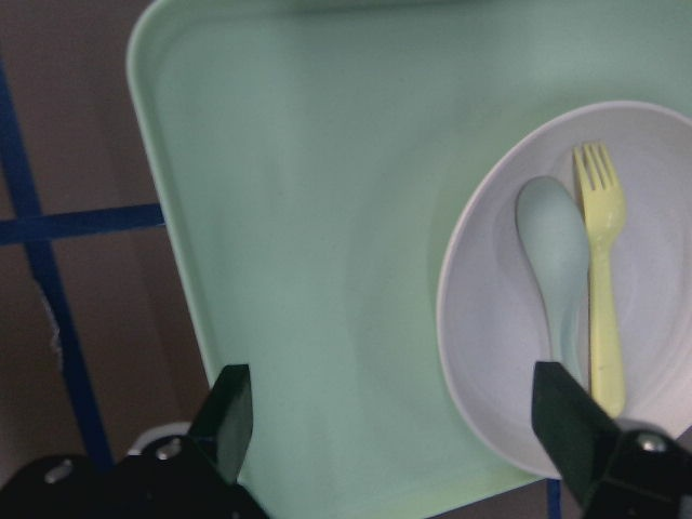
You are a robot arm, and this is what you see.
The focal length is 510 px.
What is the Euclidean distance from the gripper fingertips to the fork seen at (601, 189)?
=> Roughly 17cm
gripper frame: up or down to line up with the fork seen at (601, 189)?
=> Up
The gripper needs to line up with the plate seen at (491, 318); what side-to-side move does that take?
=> Right 6cm
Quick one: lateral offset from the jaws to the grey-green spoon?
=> Right 8cm
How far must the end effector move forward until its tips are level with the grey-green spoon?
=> Roughly 10cm
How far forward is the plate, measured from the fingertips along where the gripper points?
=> Roughly 11cm
